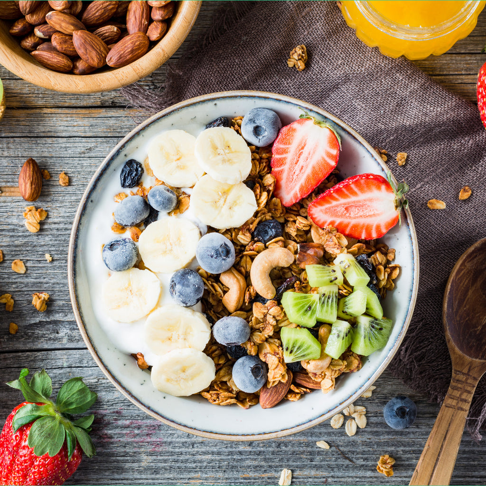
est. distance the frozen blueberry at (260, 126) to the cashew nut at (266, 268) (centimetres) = 6.9
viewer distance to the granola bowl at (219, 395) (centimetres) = 32.1
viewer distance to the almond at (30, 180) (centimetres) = 35.8
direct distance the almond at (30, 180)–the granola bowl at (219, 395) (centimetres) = 15.4
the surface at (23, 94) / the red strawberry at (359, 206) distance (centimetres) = 19.7
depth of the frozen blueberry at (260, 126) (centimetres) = 31.8
